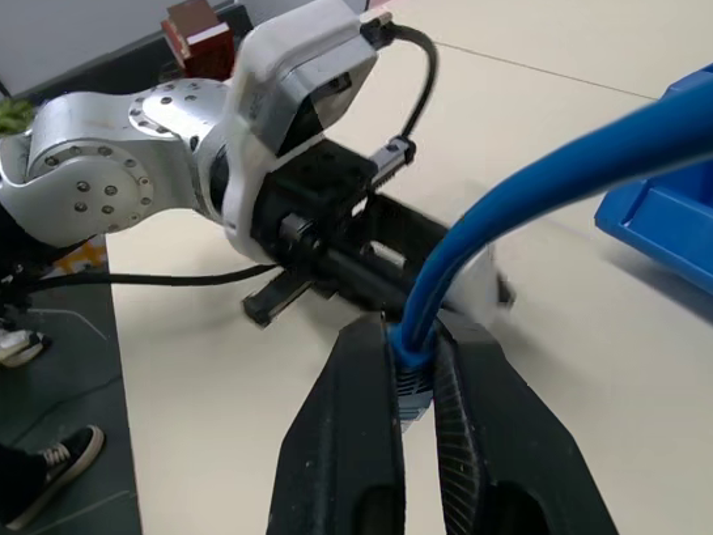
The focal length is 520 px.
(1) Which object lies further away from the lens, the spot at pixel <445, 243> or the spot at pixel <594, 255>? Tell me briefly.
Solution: My answer is the spot at pixel <594, 255>.
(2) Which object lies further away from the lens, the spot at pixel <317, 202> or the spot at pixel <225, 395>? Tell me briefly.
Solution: My answer is the spot at pixel <225, 395>.
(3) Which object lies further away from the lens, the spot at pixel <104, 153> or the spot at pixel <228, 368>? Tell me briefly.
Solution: My answer is the spot at pixel <228, 368>.
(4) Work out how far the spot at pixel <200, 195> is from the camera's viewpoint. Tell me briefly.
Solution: 24.6 cm or so.
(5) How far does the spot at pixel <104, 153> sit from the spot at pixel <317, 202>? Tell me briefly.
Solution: Best guess: 10.8 cm.
